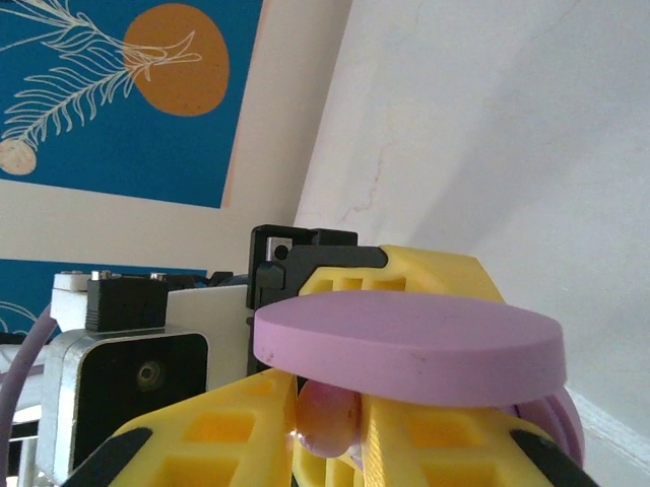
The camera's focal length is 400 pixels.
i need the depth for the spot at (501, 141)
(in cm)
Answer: It's about 40.1 cm away.
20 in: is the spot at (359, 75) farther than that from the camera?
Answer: Yes.
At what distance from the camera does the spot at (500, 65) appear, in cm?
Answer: Looks like 41.0 cm.
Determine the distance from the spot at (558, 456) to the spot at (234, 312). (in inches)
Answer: ~4.7 in
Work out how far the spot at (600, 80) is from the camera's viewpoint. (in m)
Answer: Its depth is about 0.328 m.
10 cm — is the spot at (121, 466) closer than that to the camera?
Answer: Yes.
